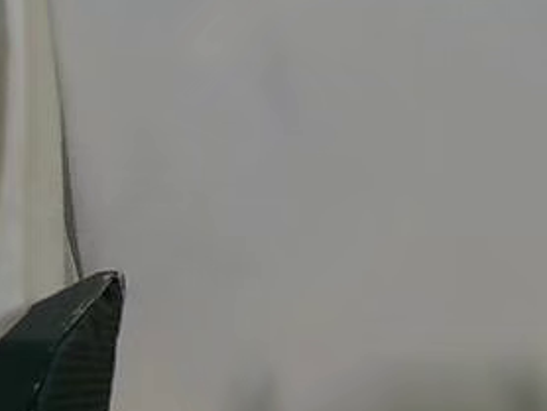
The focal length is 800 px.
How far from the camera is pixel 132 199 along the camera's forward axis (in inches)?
10.98

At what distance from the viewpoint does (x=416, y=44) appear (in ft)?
0.841

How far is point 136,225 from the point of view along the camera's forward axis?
273 millimetres

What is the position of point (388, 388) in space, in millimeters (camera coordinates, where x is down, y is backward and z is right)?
(49, -214, 31)

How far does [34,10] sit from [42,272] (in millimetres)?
124

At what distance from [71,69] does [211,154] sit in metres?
0.085

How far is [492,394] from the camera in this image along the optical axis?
20.0 centimetres

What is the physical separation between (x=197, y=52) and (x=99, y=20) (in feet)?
0.183

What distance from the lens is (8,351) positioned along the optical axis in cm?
8.4

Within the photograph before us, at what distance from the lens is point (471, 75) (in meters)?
0.242

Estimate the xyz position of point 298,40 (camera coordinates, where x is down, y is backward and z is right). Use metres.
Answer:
(-0.058, -0.278, 0.009)

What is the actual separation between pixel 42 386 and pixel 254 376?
0.514 feet

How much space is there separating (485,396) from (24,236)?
0.169 meters

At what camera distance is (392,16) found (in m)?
0.265

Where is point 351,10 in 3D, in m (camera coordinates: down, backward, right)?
(-0.067, -0.274, 0.027)

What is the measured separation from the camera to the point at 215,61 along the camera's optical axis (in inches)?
11.42

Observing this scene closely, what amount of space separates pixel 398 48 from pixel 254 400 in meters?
0.120

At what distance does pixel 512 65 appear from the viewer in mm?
238
